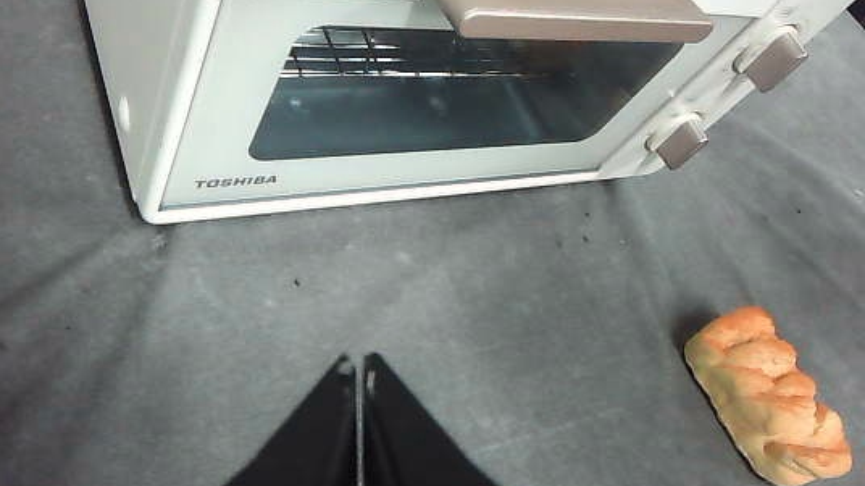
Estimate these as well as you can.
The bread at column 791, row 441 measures 2.2 inches across.
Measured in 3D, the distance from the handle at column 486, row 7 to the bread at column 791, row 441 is 12.4 inches.
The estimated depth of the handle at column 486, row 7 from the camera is 10.2 inches.
